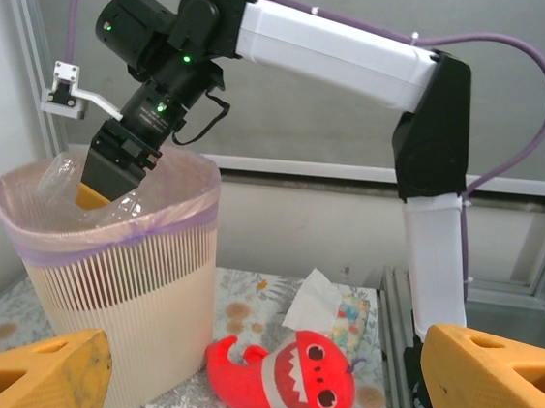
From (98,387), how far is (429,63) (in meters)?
0.347

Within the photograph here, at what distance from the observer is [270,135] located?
0.792 meters

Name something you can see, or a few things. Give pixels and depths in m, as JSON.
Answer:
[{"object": "white bracket", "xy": [69, 88], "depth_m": 0.369}]

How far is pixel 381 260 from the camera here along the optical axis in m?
0.894

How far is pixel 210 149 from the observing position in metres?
0.830

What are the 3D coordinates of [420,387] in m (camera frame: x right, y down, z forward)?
(0.204, 0.253, 0.529)

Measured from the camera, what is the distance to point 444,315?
433 millimetres

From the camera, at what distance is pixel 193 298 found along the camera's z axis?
1.633 ft

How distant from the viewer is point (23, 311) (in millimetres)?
671

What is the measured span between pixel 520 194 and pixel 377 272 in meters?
0.336

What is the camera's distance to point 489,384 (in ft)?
0.226

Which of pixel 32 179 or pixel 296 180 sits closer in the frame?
pixel 32 179

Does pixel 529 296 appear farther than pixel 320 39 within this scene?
Yes

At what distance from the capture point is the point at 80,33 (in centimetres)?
75.7

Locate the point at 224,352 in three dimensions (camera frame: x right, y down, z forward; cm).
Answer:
(-7.1, 21.7, 55.2)

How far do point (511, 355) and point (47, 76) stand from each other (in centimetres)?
92.2

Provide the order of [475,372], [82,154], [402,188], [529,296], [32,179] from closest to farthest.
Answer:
1. [475,372]
2. [402,188]
3. [32,179]
4. [82,154]
5. [529,296]

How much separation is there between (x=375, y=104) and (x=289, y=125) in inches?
6.62
